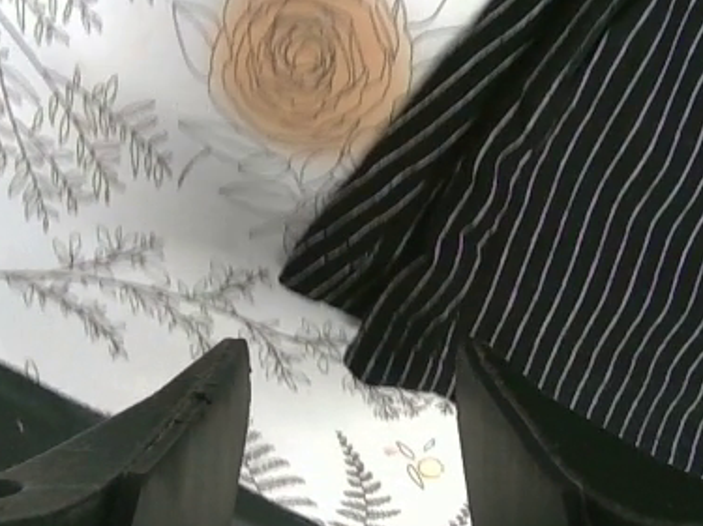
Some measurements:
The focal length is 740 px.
What distance separates the spot at pixel <595, 234> from the camera (centimeters)? A rough figure will do. 16
The spot at pixel <145, 238> vs the spot at pixel <666, 493>, which is nearer the lens? spot at pixel <666, 493>
Identify the one closer to the camera: the spot at pixel <132, 392> or the spot at pixel <673, 158>. spot at pixel <673, 158>
between the spot at pixel <533, 175> and the spot at pixel <544, 435> which is further from camera spot at pixel <533, 175>
How much is the distance from the spot at pixel <673, 158> to the spot at pixel <145, 238> (centimeters)? A rough figure will do. 12
